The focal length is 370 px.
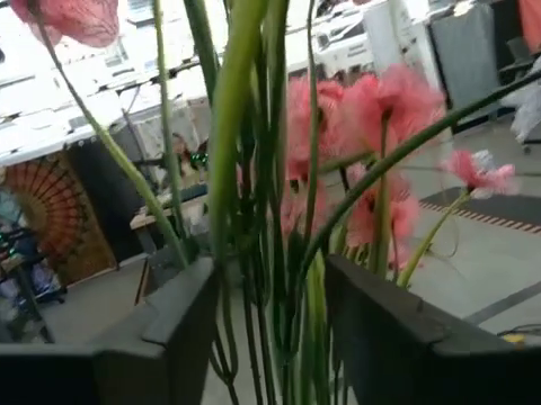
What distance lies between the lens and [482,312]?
187.8cm

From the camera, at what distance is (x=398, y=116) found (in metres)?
0.136

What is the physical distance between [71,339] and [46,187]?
238.0 centimetres

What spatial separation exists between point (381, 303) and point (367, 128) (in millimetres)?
79

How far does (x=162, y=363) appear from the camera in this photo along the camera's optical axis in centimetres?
5.2

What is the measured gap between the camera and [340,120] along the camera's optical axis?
14.0 cm

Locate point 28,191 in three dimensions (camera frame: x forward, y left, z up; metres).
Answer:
(4.492, 3.162, 0.141)

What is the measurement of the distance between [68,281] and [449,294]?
4.645m

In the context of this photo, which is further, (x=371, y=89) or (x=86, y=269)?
(x=86, y=269)

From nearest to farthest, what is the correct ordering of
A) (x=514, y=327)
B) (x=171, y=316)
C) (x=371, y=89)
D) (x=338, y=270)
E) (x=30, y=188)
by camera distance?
(x=171, y=316)
(x=338, y=270)
(x=371, y=89)
(x=514, y=327)
(x=30, y=188)

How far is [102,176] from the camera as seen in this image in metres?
4.708

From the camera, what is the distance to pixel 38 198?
4.537 meters

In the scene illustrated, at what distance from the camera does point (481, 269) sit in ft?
7.393

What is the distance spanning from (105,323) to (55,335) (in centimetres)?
53.5

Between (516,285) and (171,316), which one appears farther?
(516,285)

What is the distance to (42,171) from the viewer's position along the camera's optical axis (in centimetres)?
453.9

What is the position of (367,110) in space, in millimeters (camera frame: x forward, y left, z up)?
(136, -35, 33)

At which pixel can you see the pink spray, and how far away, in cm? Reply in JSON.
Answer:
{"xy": [354, 113], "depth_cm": 13.7}
